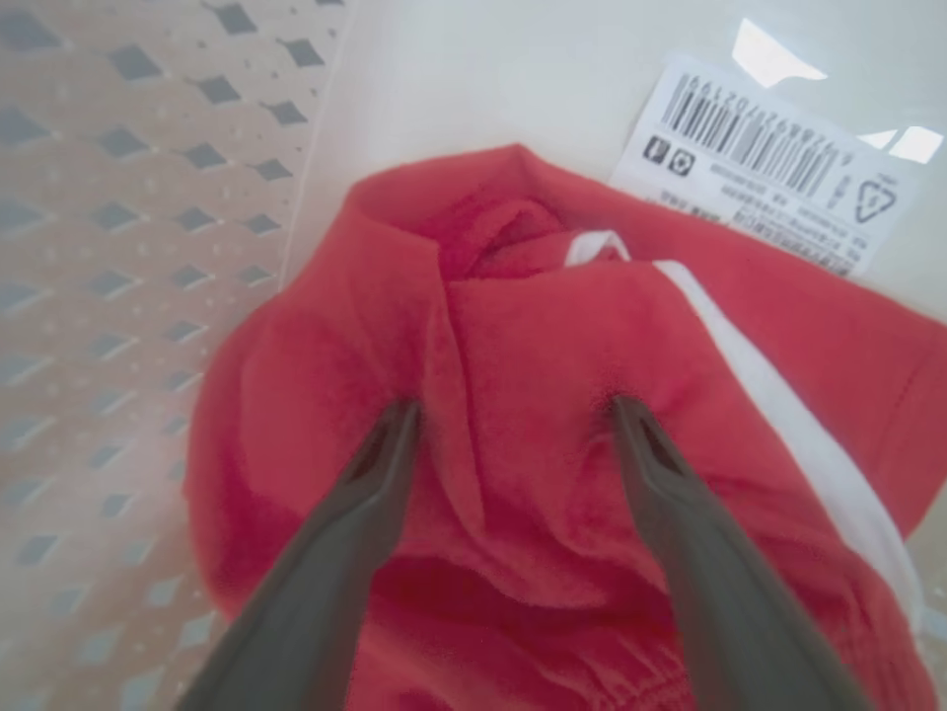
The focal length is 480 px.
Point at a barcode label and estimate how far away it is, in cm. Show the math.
Pixel: (763, 159)
Edges: (639, 116), (897, 217)
Size in pixels = sqrt((897 - 639)**2 + (217 - 116)**2) = 277 px
Real size ~ 8.3 cm
Distance = focal length * real size / size in pixels = 480 * 8.3 / 277 = 14.4 cm
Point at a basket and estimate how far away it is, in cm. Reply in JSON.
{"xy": [93, 198], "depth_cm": 9.3}
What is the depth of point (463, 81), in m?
0.139
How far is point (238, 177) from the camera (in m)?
0.124
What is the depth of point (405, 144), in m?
0.144
